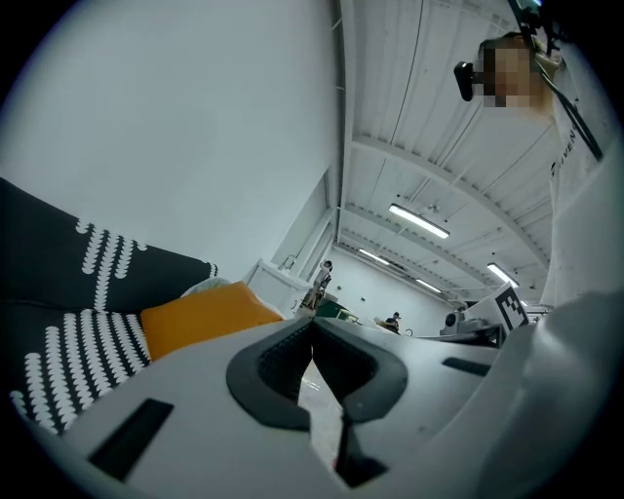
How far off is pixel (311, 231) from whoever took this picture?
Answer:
Maybe 315 cm.
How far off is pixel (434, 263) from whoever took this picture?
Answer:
Maybe 335 cm.
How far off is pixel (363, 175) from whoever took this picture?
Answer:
Maybe 235 cm.
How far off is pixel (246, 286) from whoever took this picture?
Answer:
Maybe 69 cm.
